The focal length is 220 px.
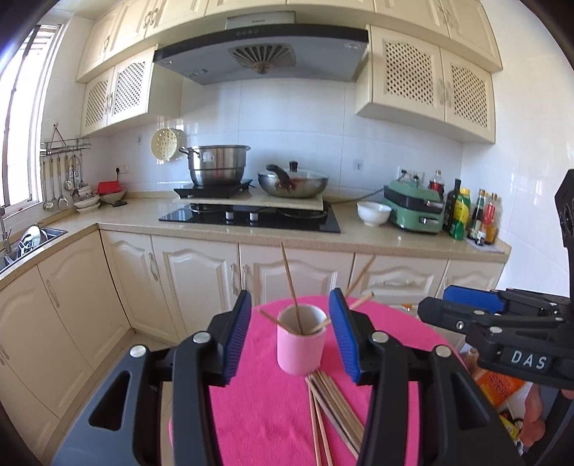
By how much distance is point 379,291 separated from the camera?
30.91 inches

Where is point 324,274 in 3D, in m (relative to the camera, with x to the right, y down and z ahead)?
(0.126, 0.122, 0.778)

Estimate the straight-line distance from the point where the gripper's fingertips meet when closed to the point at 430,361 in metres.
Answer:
0.088

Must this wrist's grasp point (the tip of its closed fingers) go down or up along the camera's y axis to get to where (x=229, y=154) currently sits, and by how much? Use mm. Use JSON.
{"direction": "up", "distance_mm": 404}

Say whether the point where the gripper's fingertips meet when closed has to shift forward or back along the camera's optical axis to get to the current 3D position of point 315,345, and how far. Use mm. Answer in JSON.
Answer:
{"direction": "forward", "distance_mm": 187}

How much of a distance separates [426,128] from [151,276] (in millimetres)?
1636

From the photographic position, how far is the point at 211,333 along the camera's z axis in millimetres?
83

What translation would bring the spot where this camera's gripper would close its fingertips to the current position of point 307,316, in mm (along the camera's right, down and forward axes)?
(32, 97, 235)

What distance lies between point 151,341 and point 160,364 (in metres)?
1.414

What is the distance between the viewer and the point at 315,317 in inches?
14.17

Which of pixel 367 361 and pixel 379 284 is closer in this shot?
pixel 367 361

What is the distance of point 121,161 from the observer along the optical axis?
4.199 feet

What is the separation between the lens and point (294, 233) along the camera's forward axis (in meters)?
0.768

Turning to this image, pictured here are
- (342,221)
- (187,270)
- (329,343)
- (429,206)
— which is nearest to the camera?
(329,343)

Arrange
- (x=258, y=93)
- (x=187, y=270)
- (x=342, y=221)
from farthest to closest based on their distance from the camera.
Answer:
(x=258, y=93)
(x=342, y=221)
(x=187, y=270)

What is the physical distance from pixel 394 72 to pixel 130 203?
65.98 inches

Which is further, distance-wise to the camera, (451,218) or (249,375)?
(451,218)

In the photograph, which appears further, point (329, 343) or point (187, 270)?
point (187, 270)

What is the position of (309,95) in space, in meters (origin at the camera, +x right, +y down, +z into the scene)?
(0.112, -0.810, 1.044)

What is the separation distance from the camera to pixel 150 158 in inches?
49.83

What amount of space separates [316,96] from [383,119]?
0.394 metres

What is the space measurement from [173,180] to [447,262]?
1.609 metres

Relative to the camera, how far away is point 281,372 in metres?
0.346

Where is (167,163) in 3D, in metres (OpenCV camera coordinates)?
(-0.824, -0.515, 1.273)

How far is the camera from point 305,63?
823 millimetres

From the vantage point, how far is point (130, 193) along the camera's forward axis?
1.370 metres

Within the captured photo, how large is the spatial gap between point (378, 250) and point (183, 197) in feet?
2.681
